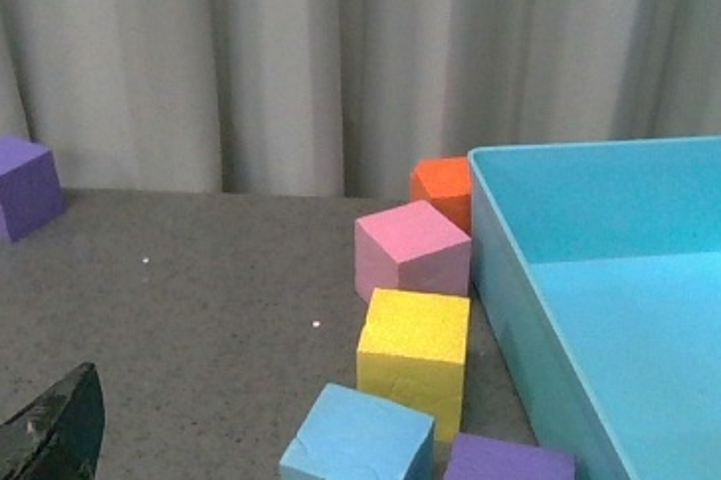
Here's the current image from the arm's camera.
Please report the left/right offset of the blue block near (x=355, y=471) from the gripper. -> Left by 4mm
Is the gripper going to be short of the blue block near (x=355, y=471) even after moving 91mm in the direction it points? Write 1 for yes and 0 for no. -> 1
